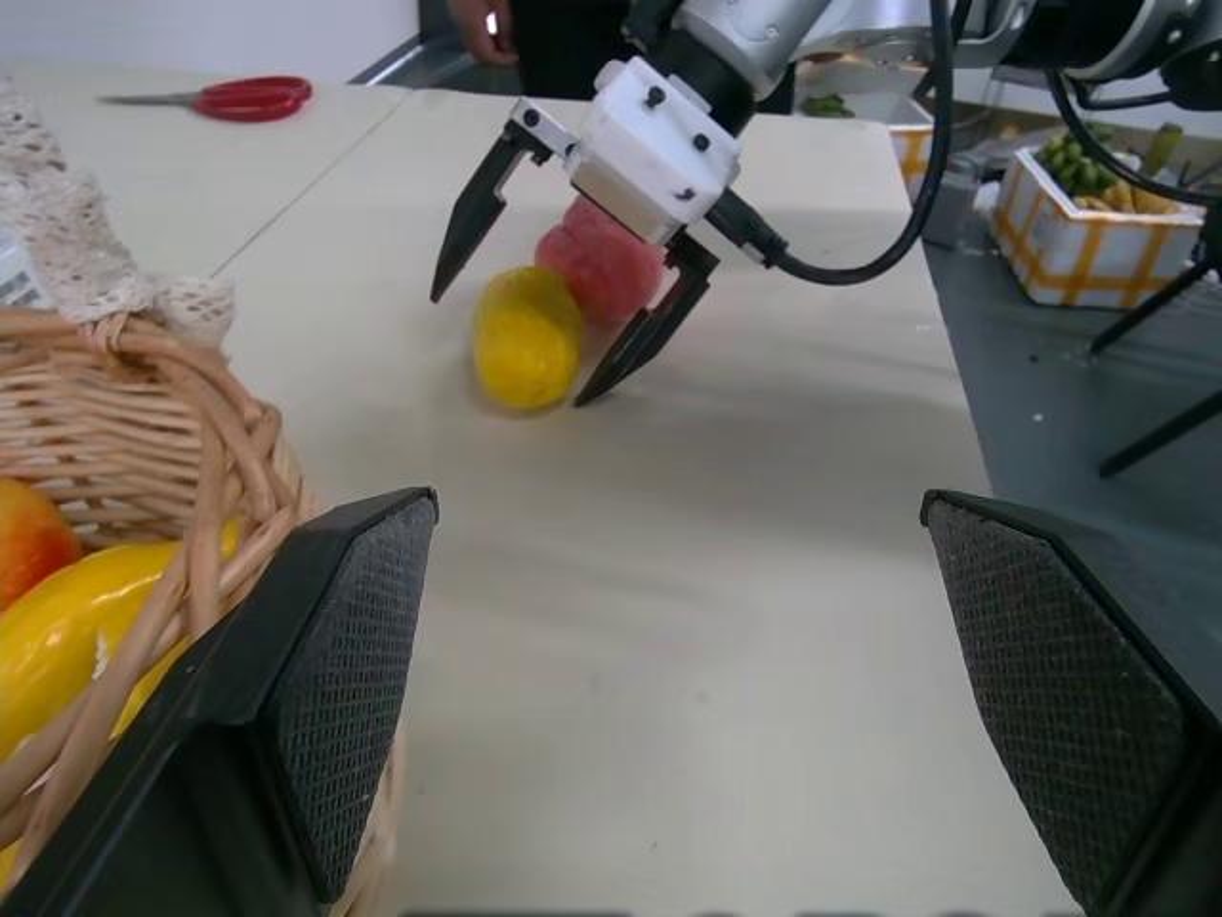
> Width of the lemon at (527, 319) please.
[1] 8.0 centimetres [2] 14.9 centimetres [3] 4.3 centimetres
[3]
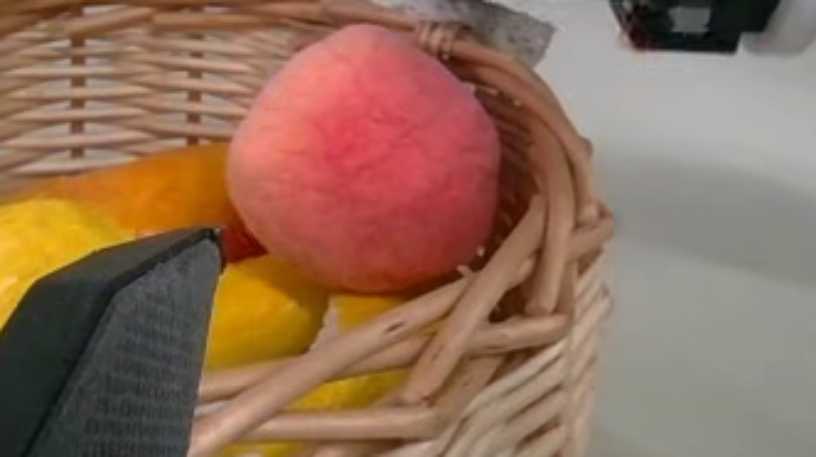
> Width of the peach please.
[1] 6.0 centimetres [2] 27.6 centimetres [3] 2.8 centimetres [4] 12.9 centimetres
[1]
